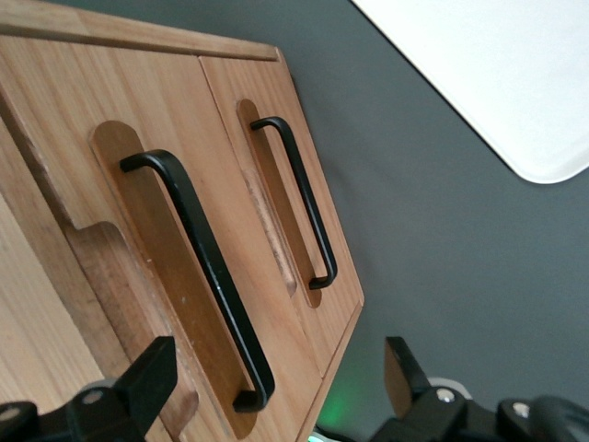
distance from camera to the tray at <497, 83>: 338 mm
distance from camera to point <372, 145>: 409 mm
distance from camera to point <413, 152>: 394 mm
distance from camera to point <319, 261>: 373 mm
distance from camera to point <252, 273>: 277 mm
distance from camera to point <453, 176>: 386 mm
